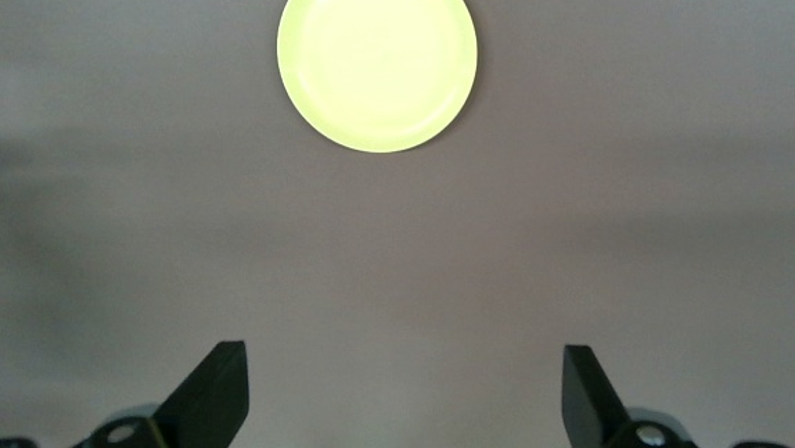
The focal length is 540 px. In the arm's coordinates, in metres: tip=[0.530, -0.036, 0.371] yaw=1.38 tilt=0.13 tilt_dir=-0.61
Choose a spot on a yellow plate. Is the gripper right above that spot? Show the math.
Yellow plate: pixel (377, 39)
Going straight down, the gripper lands at: (451, 137)
Gap right in the picture ≈ -0.068 m
Gap up in the picture ≈ 0.093 m
Picture right, in the arm's axes = (cos(yaw), sin(yaw)) = (cos(1.38), sin(1.38)) = (0.190, 0.982)
Picture up, in the arm's axes = (-sin(yaw), cos(yaw)) = (-0.982, 0.190)
Move = gap right × picture right + gap up × picture up = -0.068 × (0.190, 0.982) + 0.093 × (-0.982, 0.190) = (-0.104, -0.049) m
Target = tip + move = (0.530, -0.036) + (-0.104, -0.049) = (0.426, -0.085) m
Length of the move = √((-0.104)² + (-0.049)²) = 0.115 m
Lined up (within 0.02 m)? 0.115 ≥ 0.02, so no
